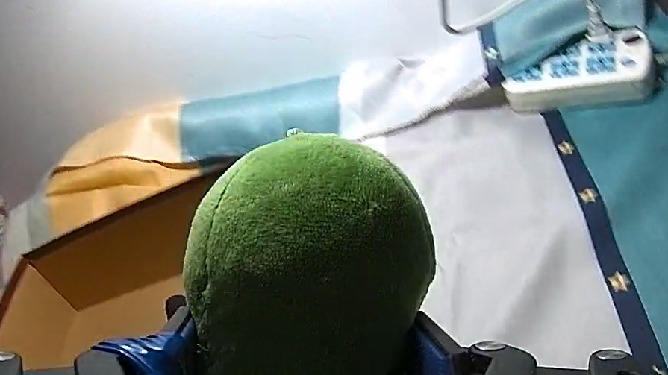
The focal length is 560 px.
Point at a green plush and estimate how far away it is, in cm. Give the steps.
Pixel: (308, 269)
Endpoints: (190, 308), (411, 324)
Apparent size = √((411 - 190)² + (324 - 308)²) = 222 px
True size ≈ 4.8 cm
Depth = focal length × true size / apparent size = 560 × 4.8 / 222 = 12.1 cm
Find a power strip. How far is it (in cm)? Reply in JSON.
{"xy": [615, 67], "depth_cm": 49.8}
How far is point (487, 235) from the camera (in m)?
0.47
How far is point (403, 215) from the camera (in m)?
0.12
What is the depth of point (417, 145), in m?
0.61
